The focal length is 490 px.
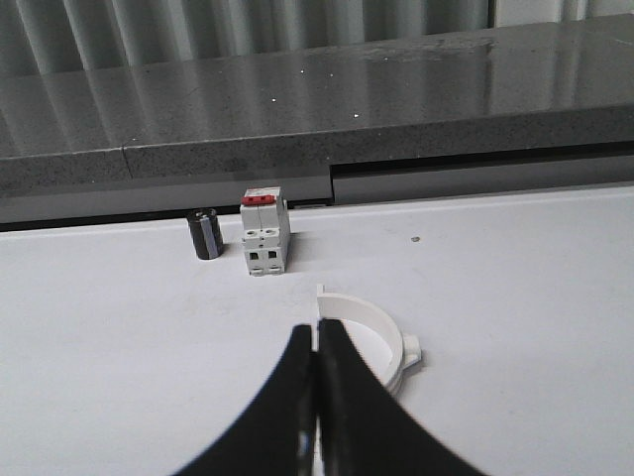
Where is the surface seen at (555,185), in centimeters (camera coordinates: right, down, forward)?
(27.4, -4.6, 55.9)

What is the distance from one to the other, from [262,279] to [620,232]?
0.342 m

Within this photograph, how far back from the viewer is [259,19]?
104.4cm

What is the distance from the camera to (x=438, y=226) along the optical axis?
0.510m

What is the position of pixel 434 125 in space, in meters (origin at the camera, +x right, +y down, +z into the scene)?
(0.126, -0.106, 0.512)

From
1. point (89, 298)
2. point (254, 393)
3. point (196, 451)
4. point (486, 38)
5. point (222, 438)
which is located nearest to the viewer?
point (222, 438)

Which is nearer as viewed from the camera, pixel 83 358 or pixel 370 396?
pixel 370 396

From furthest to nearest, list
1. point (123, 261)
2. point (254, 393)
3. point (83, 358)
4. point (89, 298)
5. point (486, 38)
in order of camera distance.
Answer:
point (486, 38) → point (123, 261) → point (89, 298) → point (83, 358) → point (254, 393)

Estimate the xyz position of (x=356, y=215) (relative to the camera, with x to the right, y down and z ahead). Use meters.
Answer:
(0.048, -0.012, 0.551)

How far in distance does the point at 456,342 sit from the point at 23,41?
3.828 feet

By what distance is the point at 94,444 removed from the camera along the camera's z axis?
0.317 metres

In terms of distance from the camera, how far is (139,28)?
3.458 feet

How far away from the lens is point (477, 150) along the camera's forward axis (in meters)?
0.523

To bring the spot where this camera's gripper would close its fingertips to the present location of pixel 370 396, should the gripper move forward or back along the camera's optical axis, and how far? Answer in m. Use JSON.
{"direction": "back", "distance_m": 0.036}

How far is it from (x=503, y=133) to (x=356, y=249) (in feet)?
0.650

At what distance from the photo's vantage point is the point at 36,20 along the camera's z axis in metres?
1.050

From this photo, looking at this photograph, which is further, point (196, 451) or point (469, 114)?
point (469, 114)

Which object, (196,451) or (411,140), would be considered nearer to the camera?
(196,451)

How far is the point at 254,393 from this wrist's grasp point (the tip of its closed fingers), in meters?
0.243

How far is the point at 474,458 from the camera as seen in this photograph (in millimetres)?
280

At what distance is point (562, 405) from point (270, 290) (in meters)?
0.243

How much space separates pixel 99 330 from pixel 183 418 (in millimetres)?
138

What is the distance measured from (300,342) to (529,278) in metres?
0.370

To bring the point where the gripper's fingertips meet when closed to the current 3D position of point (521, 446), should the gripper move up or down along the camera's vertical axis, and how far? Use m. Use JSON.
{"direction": "down", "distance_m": 0.094}

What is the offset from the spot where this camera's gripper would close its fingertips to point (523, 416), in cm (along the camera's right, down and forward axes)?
(12.5, 8.4, 18.4)

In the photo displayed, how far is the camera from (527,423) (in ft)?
0.969

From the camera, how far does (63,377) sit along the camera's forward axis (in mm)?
374
